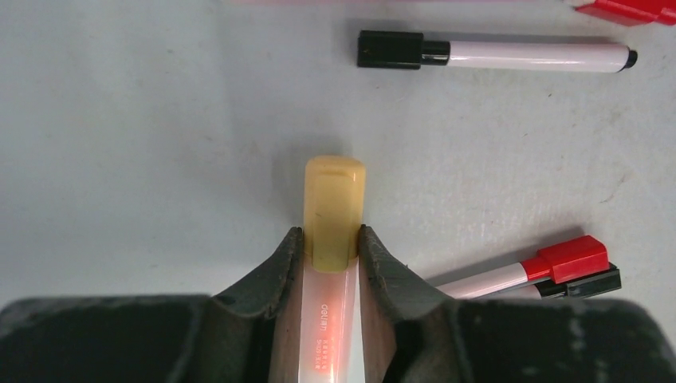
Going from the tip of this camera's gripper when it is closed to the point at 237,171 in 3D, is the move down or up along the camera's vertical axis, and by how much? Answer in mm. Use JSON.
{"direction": "up", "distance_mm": 27}

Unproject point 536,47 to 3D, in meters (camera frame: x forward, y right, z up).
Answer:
(0.126, 0.073, 0.054)

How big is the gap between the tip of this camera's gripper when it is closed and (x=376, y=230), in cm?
2.0

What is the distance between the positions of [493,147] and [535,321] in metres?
0.126

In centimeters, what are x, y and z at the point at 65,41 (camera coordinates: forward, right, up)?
(13.3, -10.8, 6.0)

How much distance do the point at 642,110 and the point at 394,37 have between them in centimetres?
10.9

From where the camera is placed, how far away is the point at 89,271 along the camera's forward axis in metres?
0.165

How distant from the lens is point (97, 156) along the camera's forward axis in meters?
0.147

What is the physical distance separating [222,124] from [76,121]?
62 mm

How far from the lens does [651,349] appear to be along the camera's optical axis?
0.031m

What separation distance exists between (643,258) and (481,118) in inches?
4.21

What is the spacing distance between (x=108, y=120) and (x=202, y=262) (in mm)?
74

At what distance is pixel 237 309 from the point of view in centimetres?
6.7

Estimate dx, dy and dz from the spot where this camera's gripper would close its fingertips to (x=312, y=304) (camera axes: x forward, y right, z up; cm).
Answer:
(-0.5, -1.0, -2.9)

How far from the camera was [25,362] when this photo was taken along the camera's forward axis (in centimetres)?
3.1

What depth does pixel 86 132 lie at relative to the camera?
144 millimetres

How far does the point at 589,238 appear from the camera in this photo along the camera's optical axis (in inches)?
5.99

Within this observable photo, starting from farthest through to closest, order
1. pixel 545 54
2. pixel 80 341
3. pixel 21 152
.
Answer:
pixel 21 152, pixel 545 54, pixel 80 341

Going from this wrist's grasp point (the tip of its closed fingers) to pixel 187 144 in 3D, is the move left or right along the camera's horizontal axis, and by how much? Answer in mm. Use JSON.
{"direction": "left", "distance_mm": 63}

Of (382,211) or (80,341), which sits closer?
(80,341)

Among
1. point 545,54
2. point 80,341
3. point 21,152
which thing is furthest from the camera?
point 21,152

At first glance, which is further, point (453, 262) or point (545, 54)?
point (453, 262)

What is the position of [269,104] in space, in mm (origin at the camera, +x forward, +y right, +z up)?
(140, -29, 36)

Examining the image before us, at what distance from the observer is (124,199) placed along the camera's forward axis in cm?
15.3

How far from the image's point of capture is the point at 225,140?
0.476ft

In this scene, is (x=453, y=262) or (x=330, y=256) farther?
(x=453, y=262)
